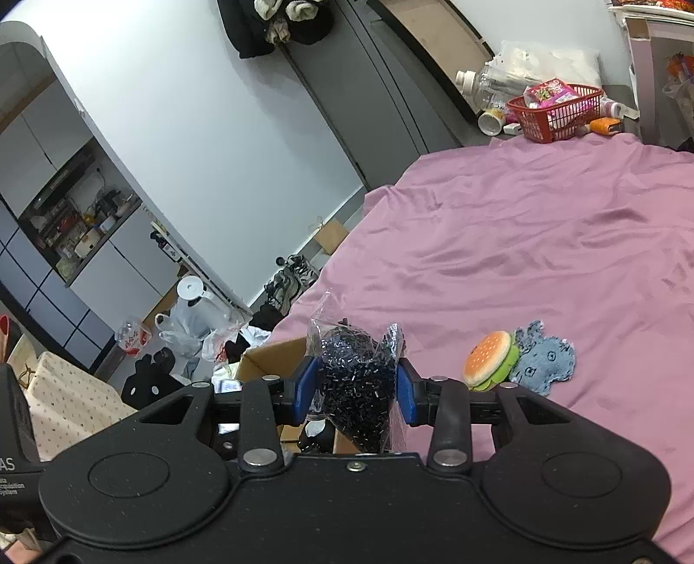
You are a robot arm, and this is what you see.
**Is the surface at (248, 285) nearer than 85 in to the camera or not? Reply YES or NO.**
YES.

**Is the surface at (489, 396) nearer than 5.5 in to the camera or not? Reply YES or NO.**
YES.

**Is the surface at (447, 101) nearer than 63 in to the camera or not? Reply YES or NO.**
YES.

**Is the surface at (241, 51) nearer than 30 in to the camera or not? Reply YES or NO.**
NO.

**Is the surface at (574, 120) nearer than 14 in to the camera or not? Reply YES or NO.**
NO.

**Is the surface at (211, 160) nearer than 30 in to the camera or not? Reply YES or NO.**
NO.

